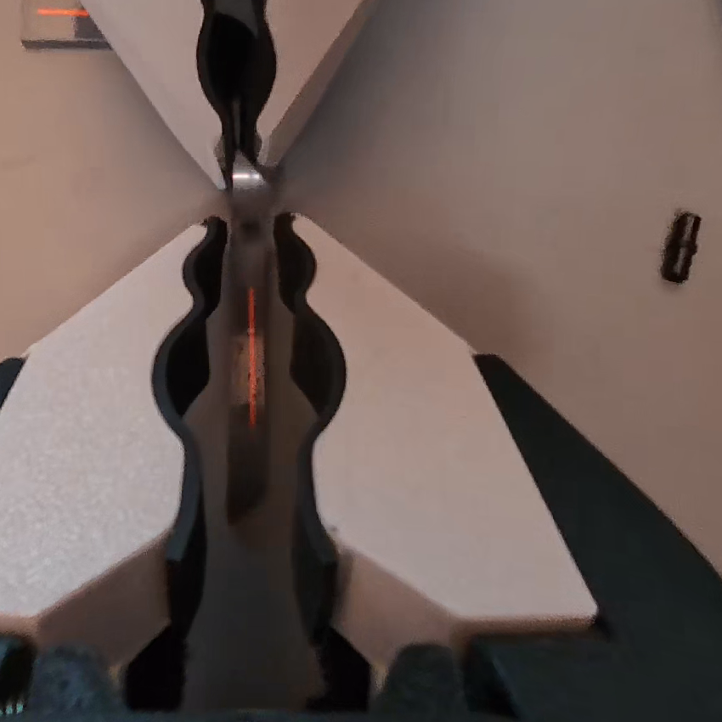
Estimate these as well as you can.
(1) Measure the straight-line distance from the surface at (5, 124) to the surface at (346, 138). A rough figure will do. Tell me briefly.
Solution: Best guess: 8 cm.
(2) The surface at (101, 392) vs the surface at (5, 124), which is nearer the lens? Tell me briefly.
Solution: The surface at (101, 392) is closer to the camera.
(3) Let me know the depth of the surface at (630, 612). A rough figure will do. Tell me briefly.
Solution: Roughly 7 cm from the viewpoint.
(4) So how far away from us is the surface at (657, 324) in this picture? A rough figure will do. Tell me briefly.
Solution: It's about 17 cm away.
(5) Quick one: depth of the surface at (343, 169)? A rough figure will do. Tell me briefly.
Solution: 16 cm, roughly.
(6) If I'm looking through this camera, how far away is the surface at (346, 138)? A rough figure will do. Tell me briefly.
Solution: About 16 cm from the camera.
